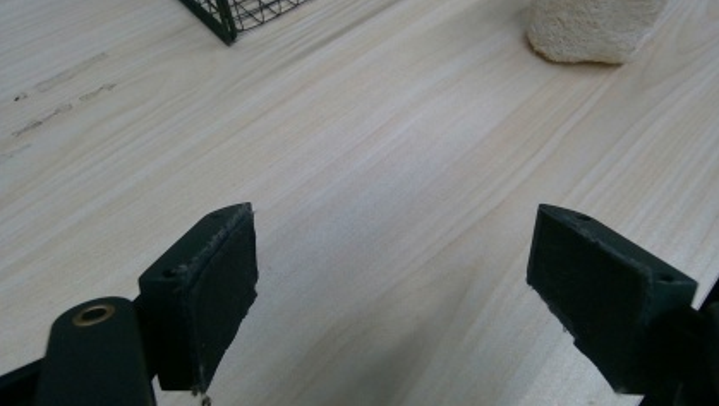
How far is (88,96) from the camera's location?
0.642 ft

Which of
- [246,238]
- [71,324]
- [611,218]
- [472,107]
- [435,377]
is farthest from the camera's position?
[472,107]

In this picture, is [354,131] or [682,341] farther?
[354,131]

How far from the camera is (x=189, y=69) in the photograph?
0.204 m

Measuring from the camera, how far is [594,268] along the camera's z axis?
0.075 metres

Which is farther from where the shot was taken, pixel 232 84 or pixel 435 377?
pixel 232 84

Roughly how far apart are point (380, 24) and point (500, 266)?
6.14 inches

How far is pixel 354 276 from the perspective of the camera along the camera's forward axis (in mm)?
148

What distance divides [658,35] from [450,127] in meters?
0.146

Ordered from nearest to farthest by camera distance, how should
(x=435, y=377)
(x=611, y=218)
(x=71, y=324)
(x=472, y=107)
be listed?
(x=71, y=324), (x=435, y=377), (x=611, y=218), (x=472, y=107)

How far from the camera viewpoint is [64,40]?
0.217 metres

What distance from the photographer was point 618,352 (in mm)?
69

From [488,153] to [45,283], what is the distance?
0.646 feet

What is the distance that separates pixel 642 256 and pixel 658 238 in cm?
11.1

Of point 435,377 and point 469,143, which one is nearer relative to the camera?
point 435,377

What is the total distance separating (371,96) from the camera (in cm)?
19.4

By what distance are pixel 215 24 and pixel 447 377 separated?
0.715 ft

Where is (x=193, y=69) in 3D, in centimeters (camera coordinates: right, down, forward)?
(-9.2, -7.4, 20.4)

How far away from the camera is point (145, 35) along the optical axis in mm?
218

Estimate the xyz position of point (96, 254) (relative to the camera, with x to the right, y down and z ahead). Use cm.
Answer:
(-10.9, 2.1, 15.4)

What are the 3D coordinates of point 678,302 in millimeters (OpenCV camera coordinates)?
(54, 17, 63)

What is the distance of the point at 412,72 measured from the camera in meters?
0.201

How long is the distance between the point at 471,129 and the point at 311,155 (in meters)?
0.079
